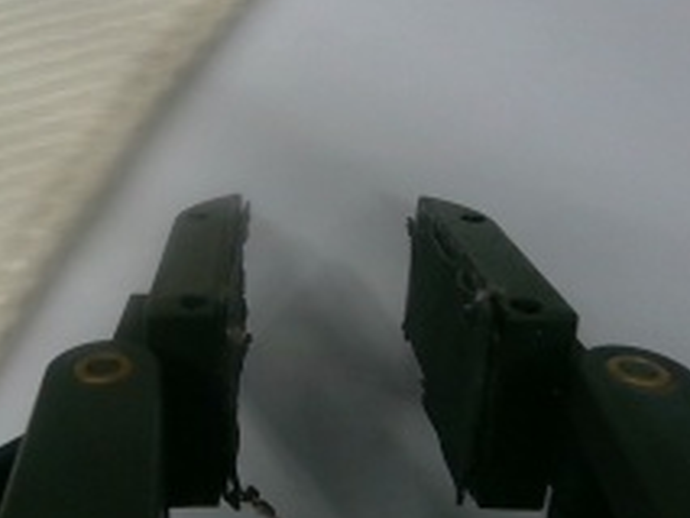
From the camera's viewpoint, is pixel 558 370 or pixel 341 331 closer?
pixel 558 370

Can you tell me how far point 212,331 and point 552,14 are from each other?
0.379 ft

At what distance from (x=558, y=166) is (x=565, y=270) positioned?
0.021 m

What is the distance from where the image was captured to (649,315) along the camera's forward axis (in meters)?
0.130

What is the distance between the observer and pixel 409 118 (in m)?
0.140

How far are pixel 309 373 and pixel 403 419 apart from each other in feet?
0.056

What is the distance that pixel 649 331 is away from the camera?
0.424 ft

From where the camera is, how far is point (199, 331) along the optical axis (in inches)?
2.84

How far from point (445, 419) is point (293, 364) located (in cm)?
4.0

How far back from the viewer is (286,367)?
0.120m

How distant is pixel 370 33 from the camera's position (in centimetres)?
14.6

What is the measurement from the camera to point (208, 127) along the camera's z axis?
0.134m

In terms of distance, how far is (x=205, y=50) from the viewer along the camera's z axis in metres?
0.141

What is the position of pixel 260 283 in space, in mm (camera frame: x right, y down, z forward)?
(-15, 4, 125)

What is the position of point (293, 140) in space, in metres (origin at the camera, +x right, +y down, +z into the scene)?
(-0.010, -0.023, 0.136)

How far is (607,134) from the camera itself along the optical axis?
0.143 m

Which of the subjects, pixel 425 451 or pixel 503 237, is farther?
pixel 425 451

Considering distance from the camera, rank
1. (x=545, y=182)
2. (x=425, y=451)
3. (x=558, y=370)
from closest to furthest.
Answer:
(x=558, y=370)
(x=425, y=451)
(x=545, y=182)

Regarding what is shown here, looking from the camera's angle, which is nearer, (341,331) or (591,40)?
(341,331)

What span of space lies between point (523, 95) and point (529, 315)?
0.269 ft

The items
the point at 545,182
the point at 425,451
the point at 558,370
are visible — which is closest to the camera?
the point at 558,370

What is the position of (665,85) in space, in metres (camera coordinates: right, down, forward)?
(0.064, -0.035, 0.149)
